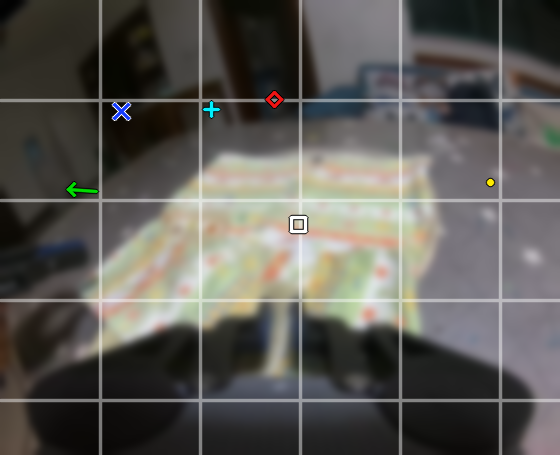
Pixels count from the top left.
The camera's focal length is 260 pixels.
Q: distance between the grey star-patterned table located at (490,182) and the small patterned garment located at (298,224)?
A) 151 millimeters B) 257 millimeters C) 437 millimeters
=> B
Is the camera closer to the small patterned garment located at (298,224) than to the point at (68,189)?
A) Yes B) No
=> A
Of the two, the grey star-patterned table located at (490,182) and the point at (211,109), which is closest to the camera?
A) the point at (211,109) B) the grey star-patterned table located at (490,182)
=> B
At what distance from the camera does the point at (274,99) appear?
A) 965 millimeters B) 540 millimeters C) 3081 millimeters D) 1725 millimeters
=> C
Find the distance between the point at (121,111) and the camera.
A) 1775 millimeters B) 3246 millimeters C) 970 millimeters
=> B
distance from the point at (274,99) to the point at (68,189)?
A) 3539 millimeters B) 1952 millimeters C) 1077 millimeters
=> A
